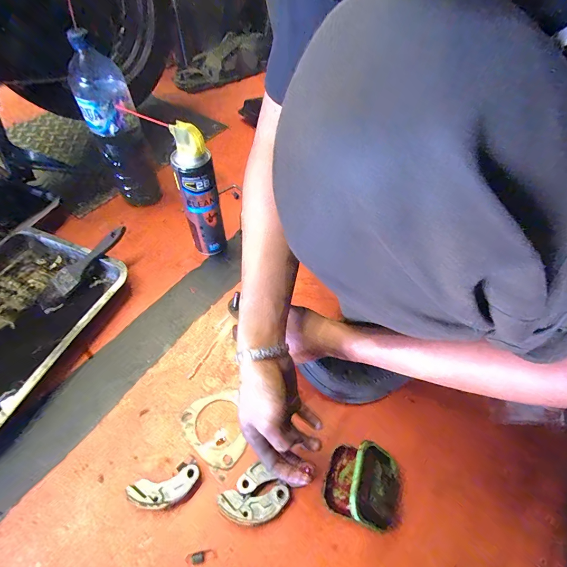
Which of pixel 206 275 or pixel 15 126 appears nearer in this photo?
pixel 206 275

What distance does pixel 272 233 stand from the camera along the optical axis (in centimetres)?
34.3

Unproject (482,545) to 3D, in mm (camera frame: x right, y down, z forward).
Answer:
(237, 312, 383)

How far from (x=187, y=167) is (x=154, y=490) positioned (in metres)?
0.445

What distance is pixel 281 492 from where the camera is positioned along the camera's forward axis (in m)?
0.388

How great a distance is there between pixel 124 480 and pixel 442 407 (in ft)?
1.467

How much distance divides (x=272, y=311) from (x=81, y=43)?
0.543 metres

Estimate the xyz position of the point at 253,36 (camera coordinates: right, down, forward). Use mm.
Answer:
(-111, -917, 1190)

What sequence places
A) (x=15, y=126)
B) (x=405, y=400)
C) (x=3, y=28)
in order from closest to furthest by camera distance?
(x=405, y=400), (x=3, y=28), (x=15, y=126)

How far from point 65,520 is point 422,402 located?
1.596ft

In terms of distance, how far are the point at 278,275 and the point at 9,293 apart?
20.07 inches

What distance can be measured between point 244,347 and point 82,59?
0.549 metres

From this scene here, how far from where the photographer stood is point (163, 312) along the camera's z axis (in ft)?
1.823

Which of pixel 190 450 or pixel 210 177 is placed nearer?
pixel 190 450

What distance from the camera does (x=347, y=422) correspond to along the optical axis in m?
0.472

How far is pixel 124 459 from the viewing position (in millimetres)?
418

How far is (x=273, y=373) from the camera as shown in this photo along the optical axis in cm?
32.0

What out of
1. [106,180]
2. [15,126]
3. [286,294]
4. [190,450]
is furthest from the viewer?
[15,126]

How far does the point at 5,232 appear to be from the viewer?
607 mm

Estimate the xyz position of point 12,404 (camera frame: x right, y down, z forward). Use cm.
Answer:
(-35.5, 15.8, 42.0)

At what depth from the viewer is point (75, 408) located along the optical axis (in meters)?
0.450

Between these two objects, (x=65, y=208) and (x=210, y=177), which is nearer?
(x=210, y=177)

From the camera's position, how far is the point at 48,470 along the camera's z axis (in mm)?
406
